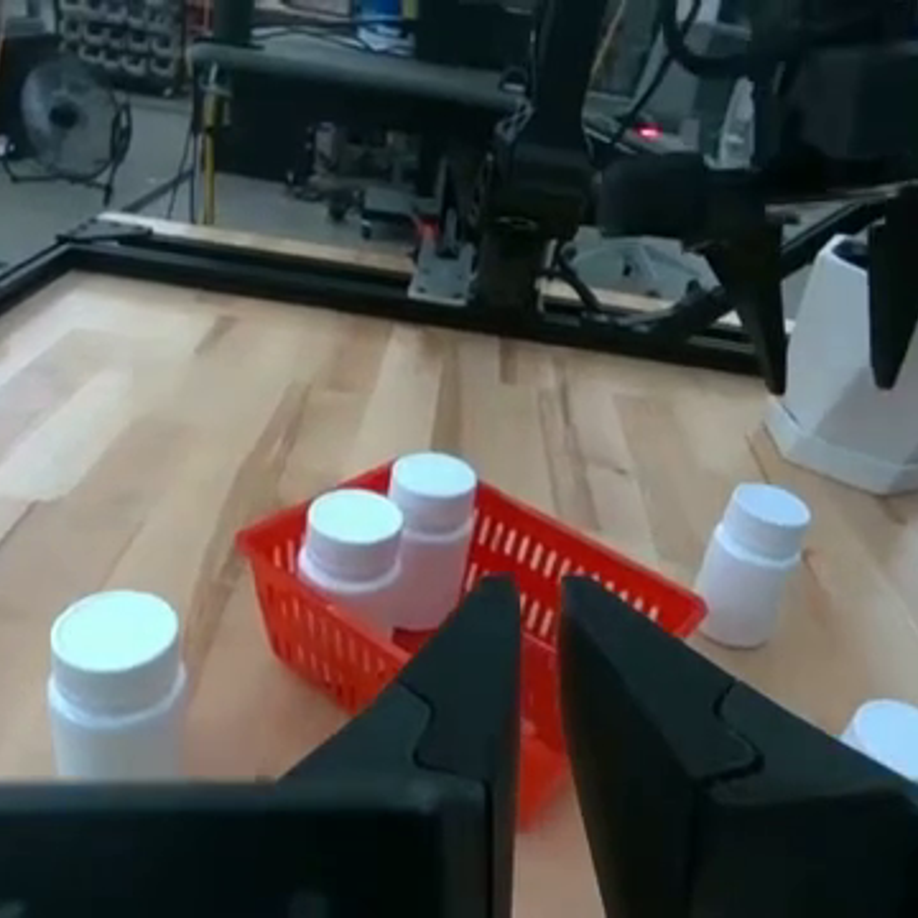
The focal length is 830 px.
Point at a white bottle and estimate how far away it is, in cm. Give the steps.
Location: (116, 687)
Edges: (49, 685), (184, 685)
Size in pixels = 184 - 49 = 135 px
Real size ~ 3.7 cm
Distance = focal length * real size / size in pixels = 830 * 3.7 / 135 = 22.7 cm
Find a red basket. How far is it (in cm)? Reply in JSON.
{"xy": [342, 659], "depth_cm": 30.9}
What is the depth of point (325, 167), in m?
3.60
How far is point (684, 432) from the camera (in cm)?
59.2
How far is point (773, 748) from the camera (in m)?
0.06
